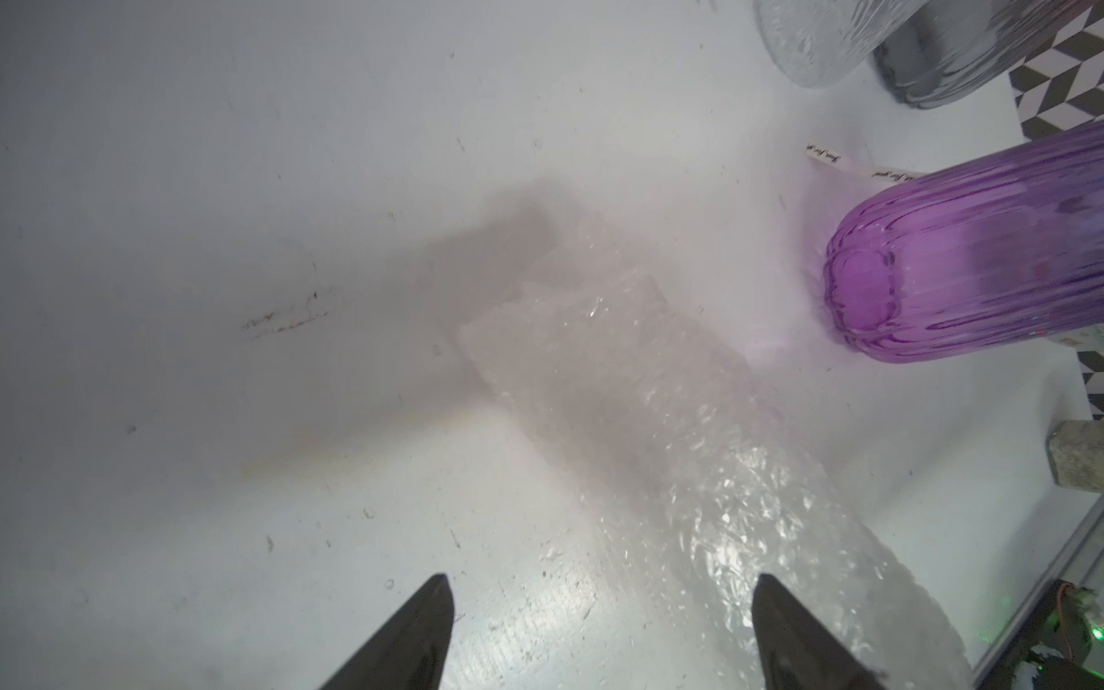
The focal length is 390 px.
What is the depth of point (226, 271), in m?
0.146
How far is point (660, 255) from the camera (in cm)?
21.6
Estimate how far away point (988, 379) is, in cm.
32.7
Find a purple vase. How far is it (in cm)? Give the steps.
Position in the image: (963, 264)
Endpoints: (954, 166), (994, 345)
Size in the image = sqrt((994 - 954)^2 + (345 - 166)^2) = 183 px
Actual size: about 9.0 cm
Distance = focal length * actual size / size in the image = 390 * 9.0 / 183 = 19.2 cm
